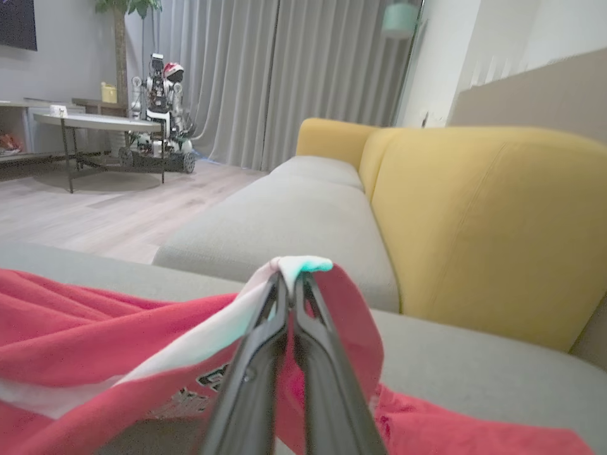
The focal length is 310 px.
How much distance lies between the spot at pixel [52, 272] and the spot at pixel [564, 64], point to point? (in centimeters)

123 centimetres

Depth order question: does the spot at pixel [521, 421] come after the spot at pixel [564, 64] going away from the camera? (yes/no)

No

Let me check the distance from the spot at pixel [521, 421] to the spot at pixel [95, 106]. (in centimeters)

299 centimetres

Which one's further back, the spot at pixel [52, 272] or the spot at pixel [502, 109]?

The spot at pixel [502, 109]

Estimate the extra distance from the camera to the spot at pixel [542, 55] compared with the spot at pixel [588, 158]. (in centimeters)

86 centimetres

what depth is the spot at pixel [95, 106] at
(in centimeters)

234 centimetres

